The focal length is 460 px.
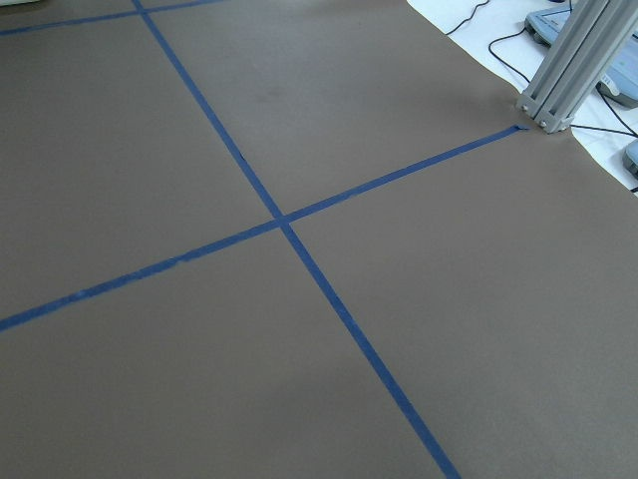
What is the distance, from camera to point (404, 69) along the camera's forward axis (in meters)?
0.632

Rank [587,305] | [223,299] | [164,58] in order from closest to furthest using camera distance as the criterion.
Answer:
[223,299] < [587,305] < [164,58]

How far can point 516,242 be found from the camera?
18.68 inches

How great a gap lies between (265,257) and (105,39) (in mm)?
381

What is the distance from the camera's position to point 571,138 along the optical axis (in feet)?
1.926

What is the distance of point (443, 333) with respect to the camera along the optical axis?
401 millimetres

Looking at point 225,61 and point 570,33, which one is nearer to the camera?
point 570,33

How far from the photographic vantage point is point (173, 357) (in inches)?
14.00

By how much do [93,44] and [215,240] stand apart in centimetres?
33.8

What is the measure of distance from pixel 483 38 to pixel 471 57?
319 millimetres

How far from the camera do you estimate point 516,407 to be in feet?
1.217

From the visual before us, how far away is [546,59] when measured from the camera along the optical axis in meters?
0.550

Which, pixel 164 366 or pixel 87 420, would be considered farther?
pixel 164 366

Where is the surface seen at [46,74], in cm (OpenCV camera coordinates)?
(-31.4, -18.7, 52.6)

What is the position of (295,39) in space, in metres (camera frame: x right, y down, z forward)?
(-0.034, -0.275, 0.638)

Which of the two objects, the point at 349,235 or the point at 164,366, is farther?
the point at 349,235

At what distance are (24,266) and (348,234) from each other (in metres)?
0.283

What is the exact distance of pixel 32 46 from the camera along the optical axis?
1.809 feet

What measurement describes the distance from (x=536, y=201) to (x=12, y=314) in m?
0.517

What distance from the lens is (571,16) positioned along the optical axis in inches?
19.94

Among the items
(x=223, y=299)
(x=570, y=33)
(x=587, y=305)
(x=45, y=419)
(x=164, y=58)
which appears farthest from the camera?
(x=164, y=58)

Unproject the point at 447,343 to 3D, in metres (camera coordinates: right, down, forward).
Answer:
(0.109, 0.091, 0.396)

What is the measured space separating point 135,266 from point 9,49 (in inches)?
14.02
